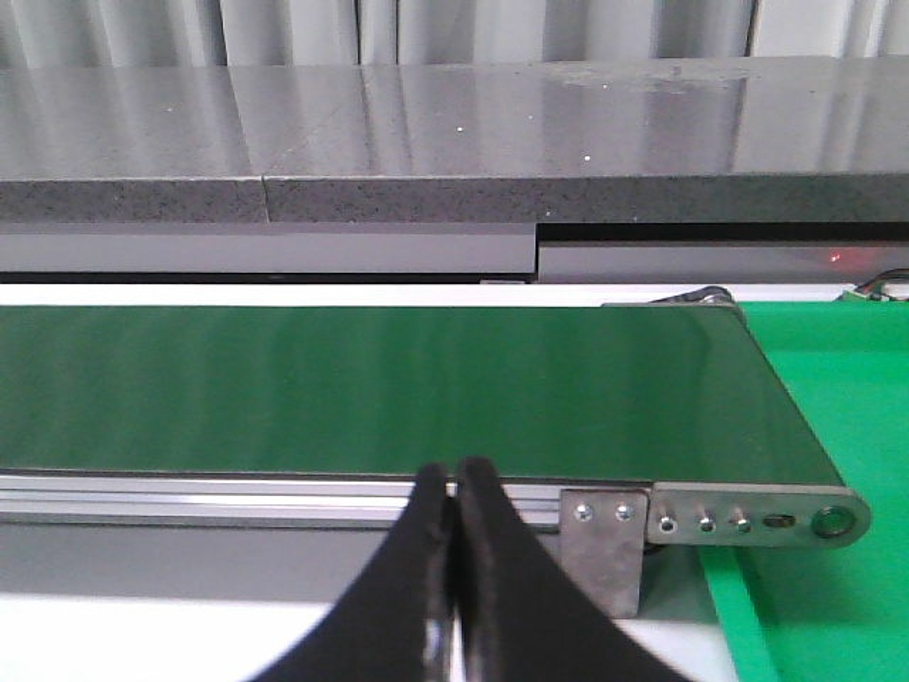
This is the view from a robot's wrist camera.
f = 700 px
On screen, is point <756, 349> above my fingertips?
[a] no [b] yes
[b]
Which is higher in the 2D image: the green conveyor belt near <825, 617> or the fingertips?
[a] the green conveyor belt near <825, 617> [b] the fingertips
[b]
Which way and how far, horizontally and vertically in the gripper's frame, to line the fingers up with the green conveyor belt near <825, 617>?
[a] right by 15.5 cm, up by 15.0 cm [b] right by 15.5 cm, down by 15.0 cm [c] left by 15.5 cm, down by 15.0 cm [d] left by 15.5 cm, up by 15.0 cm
[b]
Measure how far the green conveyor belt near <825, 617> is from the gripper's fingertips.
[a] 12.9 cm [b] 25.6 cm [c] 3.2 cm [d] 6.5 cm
[b]
